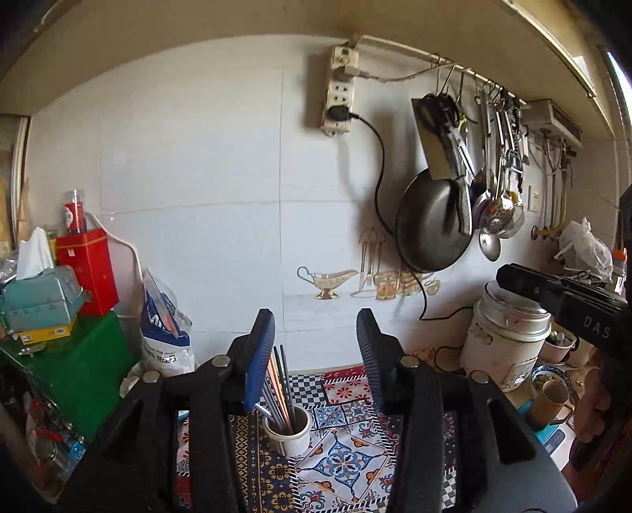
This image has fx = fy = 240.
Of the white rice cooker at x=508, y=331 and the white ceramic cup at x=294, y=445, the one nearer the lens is the white ceramic cup.
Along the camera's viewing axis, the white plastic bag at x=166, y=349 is 378 millimeters out.
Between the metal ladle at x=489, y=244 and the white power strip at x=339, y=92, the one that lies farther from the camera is the metal ladle.
